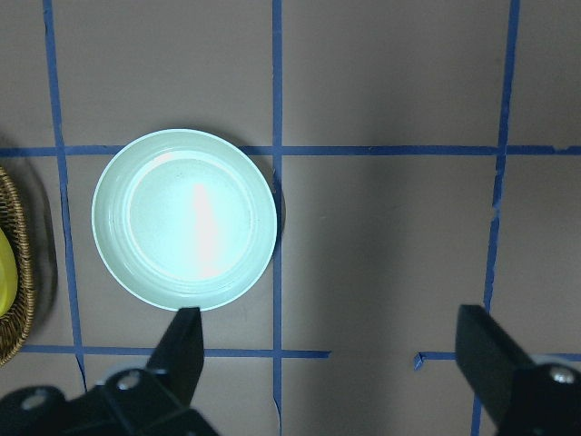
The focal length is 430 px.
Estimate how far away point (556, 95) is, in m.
0.44
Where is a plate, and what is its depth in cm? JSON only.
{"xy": [184, 213], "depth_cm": 46.8}
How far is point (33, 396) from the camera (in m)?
0.09
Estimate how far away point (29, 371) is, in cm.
51.6
